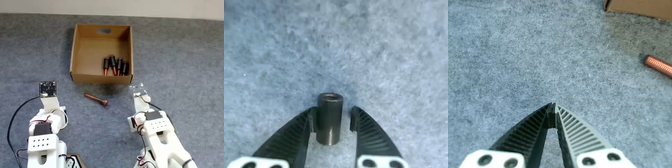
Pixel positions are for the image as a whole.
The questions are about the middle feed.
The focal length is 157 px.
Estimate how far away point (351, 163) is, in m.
0.145
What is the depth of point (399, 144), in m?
0.140
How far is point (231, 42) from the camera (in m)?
0.120
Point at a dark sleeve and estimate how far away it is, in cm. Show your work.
Pixel: (330, 119)
Edge pixels: (325, 145), (331, 93)
Span in pixels = sqrt((331 - 325)^2 + (145 - 93)^2) = 52 px
True span: about 4.0 cm
Distance from the camera = focal length * true span / span in pixels = 157 * 4.0 / 52 = 12.1 cm
